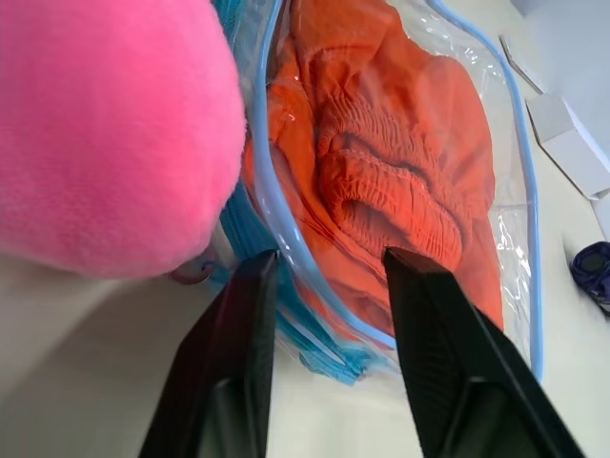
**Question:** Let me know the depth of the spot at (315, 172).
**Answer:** Roughly 129 mm.

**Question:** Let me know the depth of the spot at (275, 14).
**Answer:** Roughly 129 mm.

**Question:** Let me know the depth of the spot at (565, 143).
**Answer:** Roughly 503 mm.

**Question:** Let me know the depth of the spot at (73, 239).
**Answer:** Roughly 69 mm.

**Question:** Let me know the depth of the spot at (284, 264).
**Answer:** Roughly 104 mm.

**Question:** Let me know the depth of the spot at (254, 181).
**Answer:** Roughly 101 mm.

